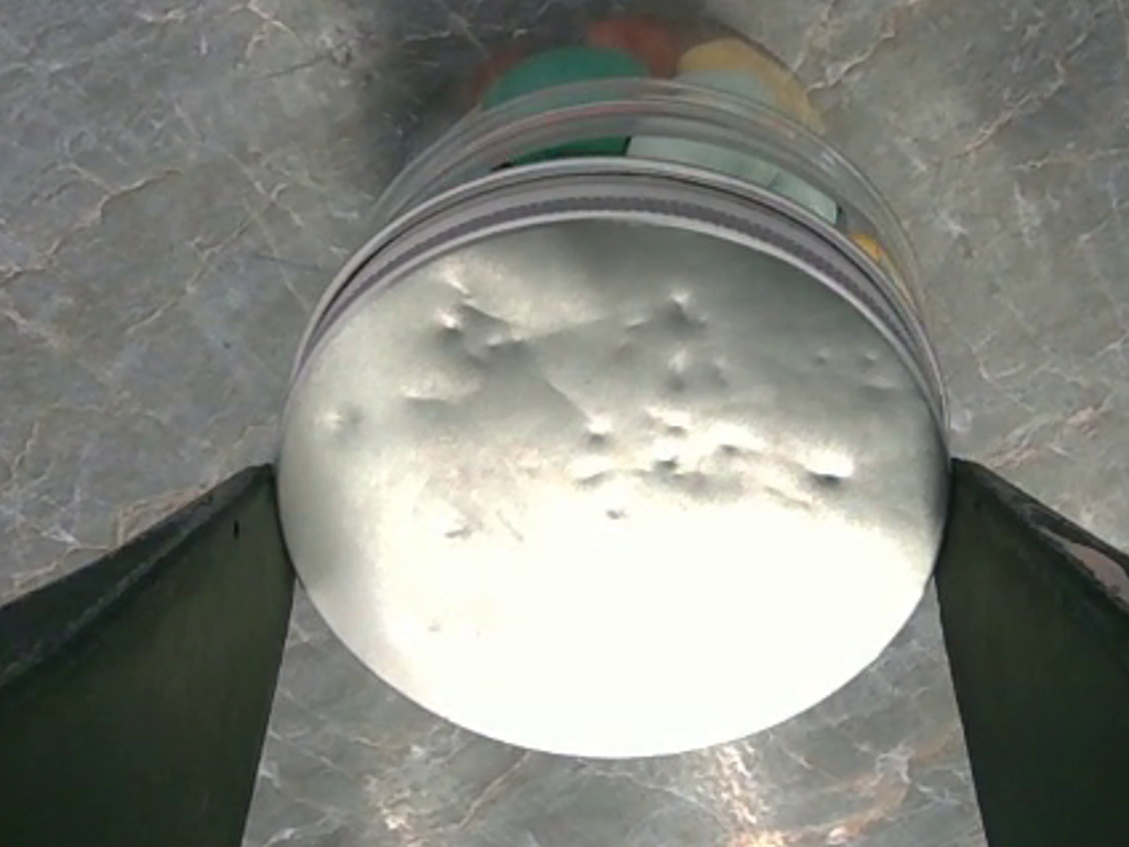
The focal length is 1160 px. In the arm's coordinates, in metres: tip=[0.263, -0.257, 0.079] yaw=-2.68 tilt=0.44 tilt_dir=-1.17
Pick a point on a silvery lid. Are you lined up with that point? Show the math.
Silvery lid: at (600, 371)
Where the gripper would land: (612, 488)
Error right in the image ≈ -0.002 m
Error up in the image ≈ 0.023 m
Image right, in the arm's axes = (cos(yaw), sin(yaw)) = (cos(-2.68), sin(-2.68)) = (-0.895, -0.445)
Image up, in the arm's axes = (-sin(yaw), cos(yaw)) = (0.445, -0.895)
Move = error right * image right + error up * image up = -0.002 * (-0.895, -0.445) + 0.023 * (0.445, -0.895) = (0.012, -0.020) m
Target = tip + move = (0.263, -0.257) + (0.012, -0.020) = (0.275, -0.277) m
Length of the move = sqrt(0.012^2 + (-0.020)^2) = 0.023 m
Lined up (within 0.02 m)? 0.023 >= 0.02, so no
